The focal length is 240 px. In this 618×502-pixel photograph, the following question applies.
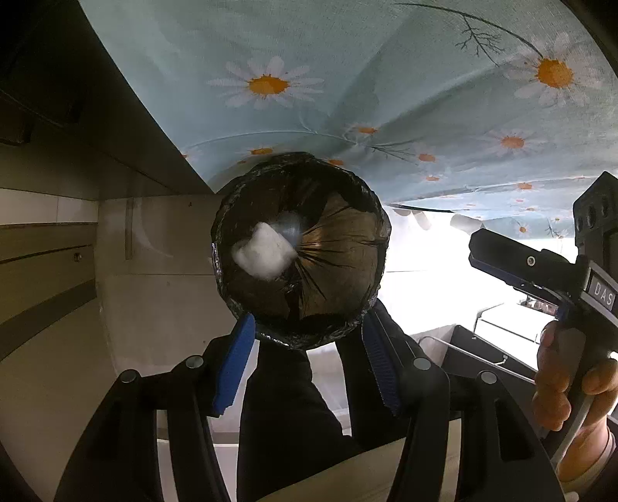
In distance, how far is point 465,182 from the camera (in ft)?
0.832

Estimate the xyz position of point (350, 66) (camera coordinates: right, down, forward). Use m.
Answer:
(0.020, -0.097, 0.091)

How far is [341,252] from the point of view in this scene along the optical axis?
15.37 inches

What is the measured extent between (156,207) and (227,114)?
2.333 feet

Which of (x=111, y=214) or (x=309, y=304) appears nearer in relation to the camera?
(x=309, y=304)

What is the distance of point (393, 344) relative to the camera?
0.281 ft

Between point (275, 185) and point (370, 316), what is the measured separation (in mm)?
266

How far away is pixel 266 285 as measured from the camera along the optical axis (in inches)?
14.61

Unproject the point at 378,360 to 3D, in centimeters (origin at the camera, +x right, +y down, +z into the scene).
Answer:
(2.8, 4.2, 8.8)

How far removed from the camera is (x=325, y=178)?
32.2 cm

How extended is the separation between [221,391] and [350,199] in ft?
1.018

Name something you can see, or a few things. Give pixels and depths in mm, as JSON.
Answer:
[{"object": "round trash bin", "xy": [347, 182], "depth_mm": 306}]

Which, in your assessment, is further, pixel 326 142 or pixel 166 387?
pixel 326 142

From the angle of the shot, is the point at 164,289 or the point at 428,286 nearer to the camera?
the point at 164,289

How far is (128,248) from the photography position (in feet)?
2.170

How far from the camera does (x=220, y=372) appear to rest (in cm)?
7.4

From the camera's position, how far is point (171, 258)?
0.717 meters

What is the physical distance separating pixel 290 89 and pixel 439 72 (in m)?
0.087
